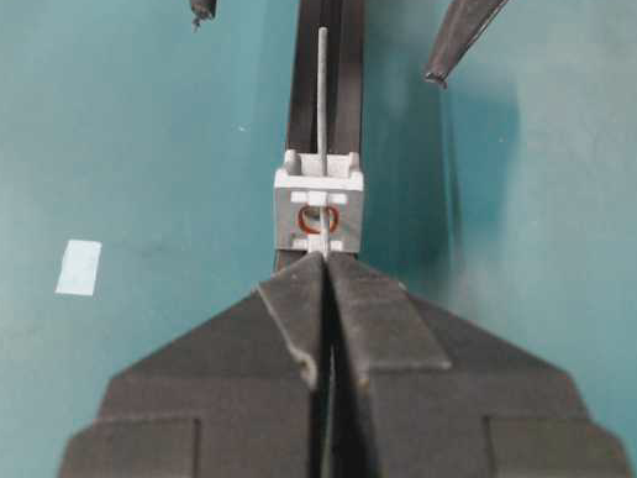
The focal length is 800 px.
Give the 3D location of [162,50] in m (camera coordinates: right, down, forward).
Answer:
(-0.055, -0.066, 0.280)

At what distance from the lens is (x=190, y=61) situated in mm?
278

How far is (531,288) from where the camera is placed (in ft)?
0.759

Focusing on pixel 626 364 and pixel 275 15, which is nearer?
pixel 626 364

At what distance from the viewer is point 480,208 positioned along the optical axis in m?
0.246

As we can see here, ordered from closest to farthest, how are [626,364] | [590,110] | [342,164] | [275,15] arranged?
[342,164] < [626,364] < [590,110] < [275,15]

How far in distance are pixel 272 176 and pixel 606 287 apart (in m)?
0.105

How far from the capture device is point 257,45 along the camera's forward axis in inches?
11.09

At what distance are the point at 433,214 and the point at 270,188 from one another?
0.051 meters

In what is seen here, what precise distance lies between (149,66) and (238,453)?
21.9cm

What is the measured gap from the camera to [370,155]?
0.841 ft

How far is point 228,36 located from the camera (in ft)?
0.931

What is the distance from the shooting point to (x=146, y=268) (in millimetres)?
234

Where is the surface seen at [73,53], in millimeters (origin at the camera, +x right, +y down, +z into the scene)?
(-85, -65, 279)

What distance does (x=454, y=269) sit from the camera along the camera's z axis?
234 millimetres

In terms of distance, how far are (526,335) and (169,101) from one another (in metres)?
0.137

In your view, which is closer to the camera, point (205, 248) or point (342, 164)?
point (342, 164)

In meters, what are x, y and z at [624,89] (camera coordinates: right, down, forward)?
(0.102, -0.050, 0.272)

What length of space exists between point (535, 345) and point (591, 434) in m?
0.146

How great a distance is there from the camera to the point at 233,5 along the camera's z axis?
292mm

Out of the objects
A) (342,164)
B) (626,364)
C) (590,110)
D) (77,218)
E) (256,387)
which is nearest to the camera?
(256,387)

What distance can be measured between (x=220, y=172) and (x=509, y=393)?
17.6 centimetres

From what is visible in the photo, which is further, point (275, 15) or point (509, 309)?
point (275, 15)
